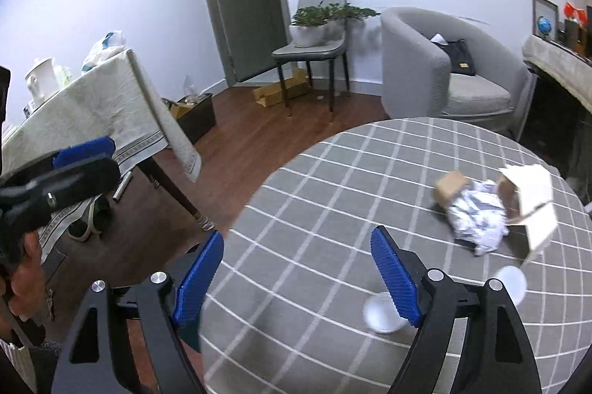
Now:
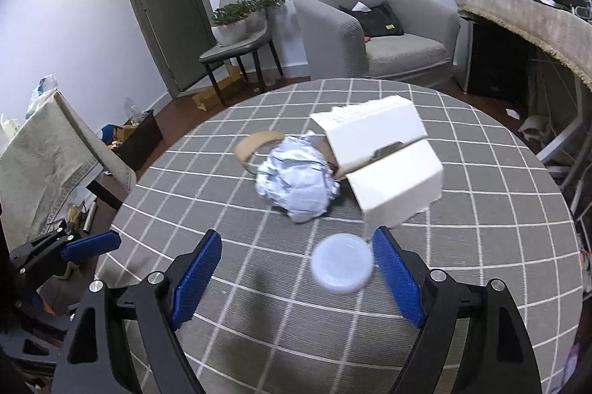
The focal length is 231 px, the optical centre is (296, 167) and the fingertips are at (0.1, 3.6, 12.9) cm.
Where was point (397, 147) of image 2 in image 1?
[541, 206]
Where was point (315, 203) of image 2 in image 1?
[493, 241]
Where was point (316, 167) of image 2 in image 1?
[500, 213]
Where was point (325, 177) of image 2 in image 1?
[502, 221]
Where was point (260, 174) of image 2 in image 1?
[460, 211]
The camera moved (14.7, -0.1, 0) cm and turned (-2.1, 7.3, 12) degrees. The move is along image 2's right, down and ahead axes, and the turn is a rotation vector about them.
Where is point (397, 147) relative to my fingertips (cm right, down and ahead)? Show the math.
Same point in image 1: (541, 206)
Lens distortion: too large to triangulate
Estimated depth ~ 14.8 cm
Right of the camera ~ 6.9 cm
Down from the camera ~ -1.4 cm
From the fingertips = (right, down, depth) - fingertips = (6.9, -1.4, 14.8) - (0.1, 3.6, 12.9) = (6.8, -5.0, 1.9) cm
If I closed now, would that point be between the fingertips? no
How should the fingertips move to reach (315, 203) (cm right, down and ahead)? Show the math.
Same point in image 1: (493, 241)
Lens distortion: too large to triangulate
Estimated depth ~ 15.8 cm
Right of the camera = (x - centre x) * depth / focal length = (315 - 296) * 15.8 / 231 = 1.3 cm
Down from the camera = (y - centre y) * depth / focal length = (203 - 167) * 15.8 / 231 = 2.5 cm
From the fingertips = (right, down, depth) - fingertips = (1.3, 2.5, 15.8) - (0.1, 3.6, 12.9) = (1.2, -1.1, 2.9) cm
If I closed now, would that point be between the fingertips? no
